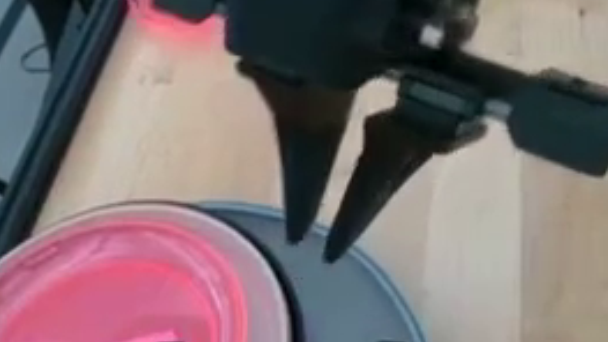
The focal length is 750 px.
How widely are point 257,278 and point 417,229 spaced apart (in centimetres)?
10.0

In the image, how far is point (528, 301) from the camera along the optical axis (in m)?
0.368

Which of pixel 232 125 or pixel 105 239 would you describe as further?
pixel 232 125

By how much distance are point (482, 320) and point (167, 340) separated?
0.501 feet

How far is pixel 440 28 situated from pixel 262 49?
0.069 meters

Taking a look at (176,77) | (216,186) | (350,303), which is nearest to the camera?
(350,303)

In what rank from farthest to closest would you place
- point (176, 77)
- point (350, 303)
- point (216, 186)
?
point (176, 77) > point (216, 186) > point (350, 303)

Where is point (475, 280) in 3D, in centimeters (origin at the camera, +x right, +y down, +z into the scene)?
(8.4, 5.6, 38.2)

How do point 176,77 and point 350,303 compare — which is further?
point 176,77

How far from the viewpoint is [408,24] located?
8.75 inches

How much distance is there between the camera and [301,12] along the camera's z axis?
21.4cm

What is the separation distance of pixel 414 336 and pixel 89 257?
17.6 centimetres

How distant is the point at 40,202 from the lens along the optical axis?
489 millimetres

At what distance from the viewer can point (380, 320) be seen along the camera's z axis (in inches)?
14.28

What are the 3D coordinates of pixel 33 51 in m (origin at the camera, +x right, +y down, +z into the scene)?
(-0.820, -0.359, 2.235)

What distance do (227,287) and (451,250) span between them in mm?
119

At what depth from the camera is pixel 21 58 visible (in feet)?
7.293

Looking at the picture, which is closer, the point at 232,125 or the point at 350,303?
the point at 350,303

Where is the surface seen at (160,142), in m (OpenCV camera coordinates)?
(-0.097, -0.019, 0.501)

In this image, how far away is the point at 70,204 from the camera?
1.583ft

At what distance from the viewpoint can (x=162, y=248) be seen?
0.390 metres

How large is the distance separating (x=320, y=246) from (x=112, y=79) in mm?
246

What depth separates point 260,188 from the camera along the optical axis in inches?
17.90
